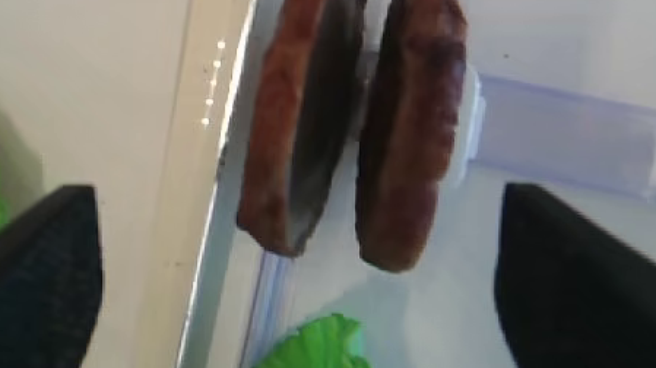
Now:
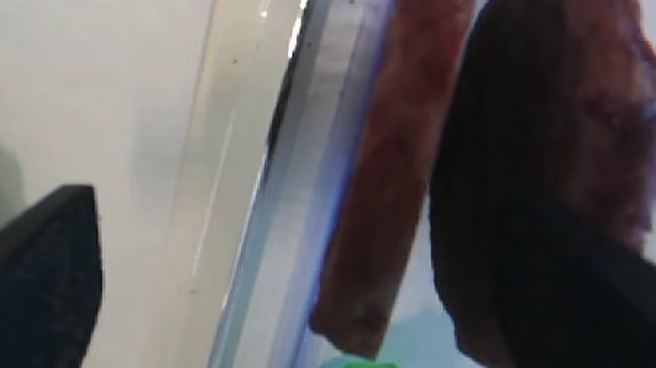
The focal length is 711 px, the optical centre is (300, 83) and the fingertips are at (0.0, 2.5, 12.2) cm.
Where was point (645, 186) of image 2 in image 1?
[447, 92]
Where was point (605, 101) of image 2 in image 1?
[418, 39]
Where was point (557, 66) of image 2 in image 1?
[401, 28]
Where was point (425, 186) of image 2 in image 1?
[300, 100]
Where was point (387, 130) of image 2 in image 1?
[274, 64]
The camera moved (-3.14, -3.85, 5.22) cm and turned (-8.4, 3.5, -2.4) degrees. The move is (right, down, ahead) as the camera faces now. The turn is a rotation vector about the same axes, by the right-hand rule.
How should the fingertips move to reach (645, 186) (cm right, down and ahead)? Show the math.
Same point in image 1: (447, 92)
Lens distortion: small
Without the rotation = (447, 92) rotated by (8.4, -3.5, 2.4) degrees = (405, -7)
Shift in x = 405 - 645 = -240 px
Pixels from centre = 405 - 300 = 105 px
Depth = (focal length × move right - pixels from centre × move ahead) / shift = (711 × (-3.14) - 105 × 5.22) / (-240) = (-2232.54 - 548.1) / (-240) = -2780.64 / (-240) = 11.6 cm
Right of the camera = (x - centre x) × depth / focal length = (645 - 300) × 11.6 / 711 = 5.6 cm
Down from the camera = (y - centre y) × depth / focal length = (186 - 83) × 11.6 / 711 = 1.7 cm
From the fingertips = (right, down, depth) - fingertips = (5.6, 1.7, 11.6) - (0.0, 2.5, 12.2) = (5.6, -0.8, -0.6) cm
Between the fingers? no
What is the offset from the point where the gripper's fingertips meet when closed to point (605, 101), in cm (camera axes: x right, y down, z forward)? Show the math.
Same point in image 1: (418, 39)
Lens distortion: small
Without the rotation = (418, 39) rotated by (8.4, -3.5, 2.4) degrees = (380, -62)
Shift in x = 380 - 605 = -225 px
Pixels from centre = 380 - 300 = 80 px
Depth = (focal length × move right - pixels from centre × move ahead) / shift = (711 × (-3.14) - 80 × 5.22) / (-225) = (-2232.54 - 417.6) / (-225) = -2650.14 / (-225) = 11.8 cm
Right of the camera = (x - centre x) × depth / focal length = (605 - 300) × 11.8 / 711 = 5.1 cm
Down from the camera = (y - centre y) × depth / focal length = (101 - 83) × 11.8 / 711 = 0.3 cm
From the fingertips = (right, down, depth) - fingertips = (5.1, 0.3, 11.8) - (0.0, 2.5, 12.2) = (5.1, -2.2, -0.4) cm
Between the fingers? no
